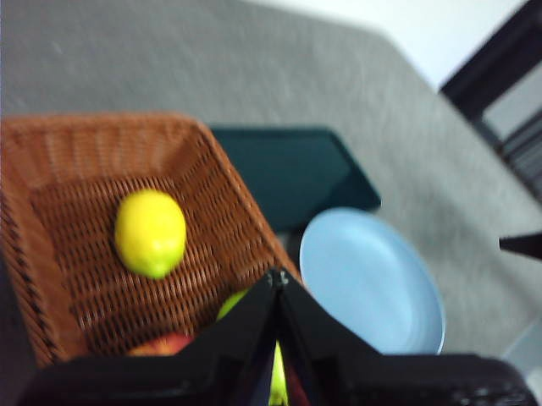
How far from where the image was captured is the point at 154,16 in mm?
588

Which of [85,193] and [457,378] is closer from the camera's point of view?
[457,378]

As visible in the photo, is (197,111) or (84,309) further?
(197,111)

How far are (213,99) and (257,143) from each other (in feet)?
0.297

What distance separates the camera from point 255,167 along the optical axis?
48.7 centimetres

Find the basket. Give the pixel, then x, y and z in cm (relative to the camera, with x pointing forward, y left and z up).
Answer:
(51,161), at (32.9, 19.3, 3.6)

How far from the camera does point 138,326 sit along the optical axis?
0.303 meters

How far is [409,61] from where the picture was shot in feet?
3.467

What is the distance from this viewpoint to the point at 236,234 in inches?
14.35

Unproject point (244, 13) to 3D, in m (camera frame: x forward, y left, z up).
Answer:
(0.739, 0.063, 0.364)

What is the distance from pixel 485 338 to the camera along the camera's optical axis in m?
0.517

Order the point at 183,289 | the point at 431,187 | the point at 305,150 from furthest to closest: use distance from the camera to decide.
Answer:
the point at 431,187
the point at 305,150
the point at 183,289

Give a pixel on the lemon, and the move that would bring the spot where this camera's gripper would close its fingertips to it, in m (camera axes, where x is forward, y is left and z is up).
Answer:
(151, 233), offset (0.167, 0.098, 0.004)

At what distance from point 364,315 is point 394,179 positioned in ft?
0.931

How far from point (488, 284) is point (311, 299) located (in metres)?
0.590

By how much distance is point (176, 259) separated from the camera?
1.029ft

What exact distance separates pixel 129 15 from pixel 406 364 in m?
0.629

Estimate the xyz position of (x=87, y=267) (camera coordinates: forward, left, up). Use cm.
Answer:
(31.1, 15.3, -5.2)

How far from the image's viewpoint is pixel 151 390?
0.052 meters
